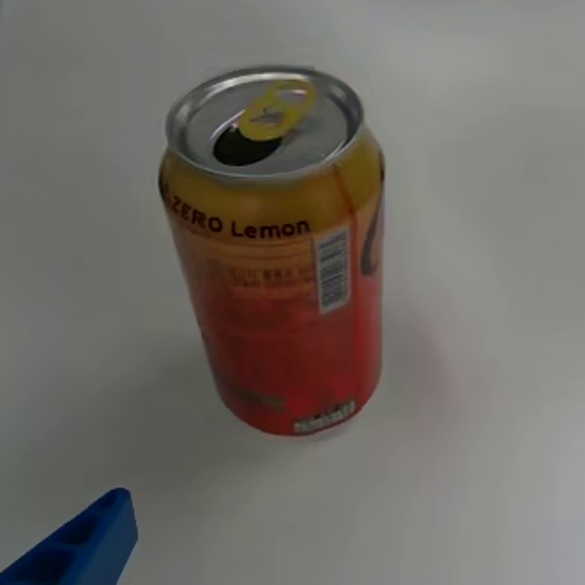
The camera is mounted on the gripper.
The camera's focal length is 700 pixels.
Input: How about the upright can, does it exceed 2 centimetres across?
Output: yes
